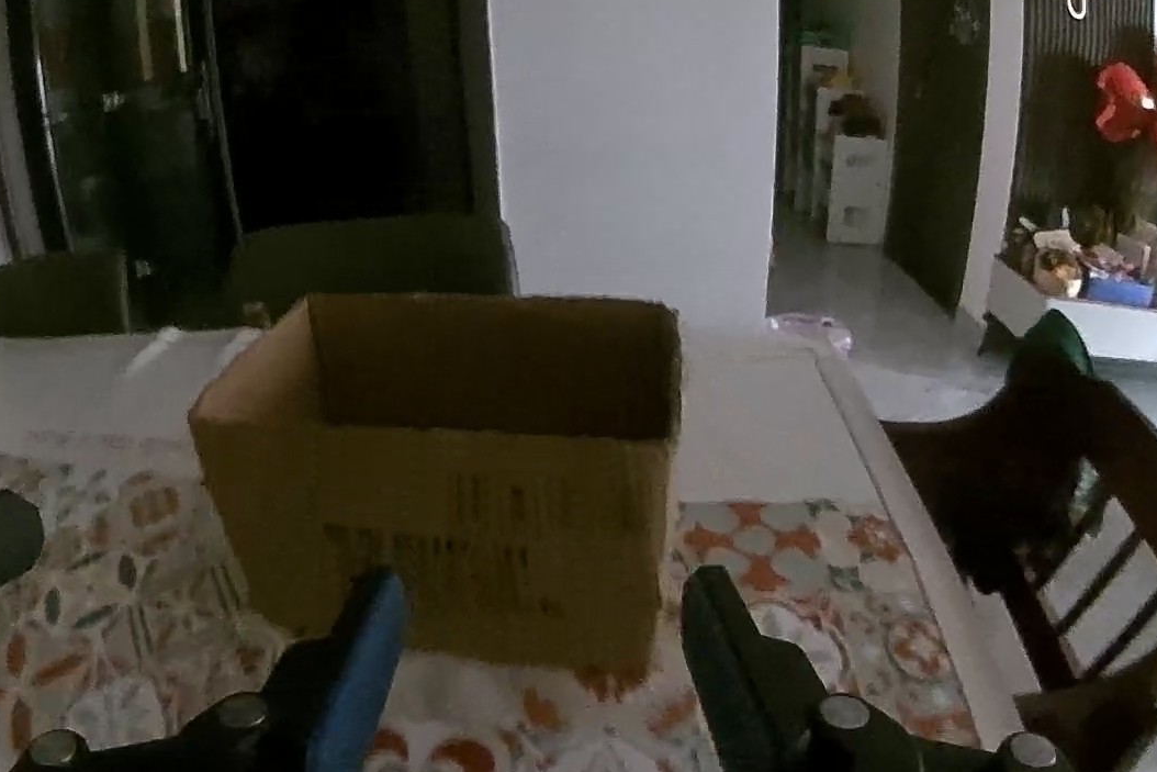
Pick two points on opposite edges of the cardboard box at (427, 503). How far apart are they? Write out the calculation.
Actual span ≈ 20.2 cm
Edge pixels: (417, 646), (443, 296)
Span in pixels = √((443 − 417)² + (646 − 296)²) = 351 px
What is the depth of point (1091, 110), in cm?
166.6
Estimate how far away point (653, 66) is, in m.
1.242
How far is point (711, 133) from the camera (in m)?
1.299
